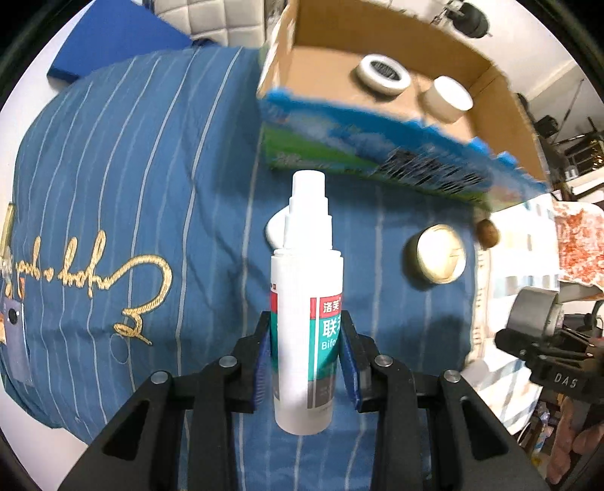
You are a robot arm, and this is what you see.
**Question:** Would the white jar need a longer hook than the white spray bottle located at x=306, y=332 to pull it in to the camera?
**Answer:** yes

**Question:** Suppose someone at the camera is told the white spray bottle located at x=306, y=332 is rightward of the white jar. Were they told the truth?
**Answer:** no

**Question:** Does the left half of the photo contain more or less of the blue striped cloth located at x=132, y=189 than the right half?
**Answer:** more

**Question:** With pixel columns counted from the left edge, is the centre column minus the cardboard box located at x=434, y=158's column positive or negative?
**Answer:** negative

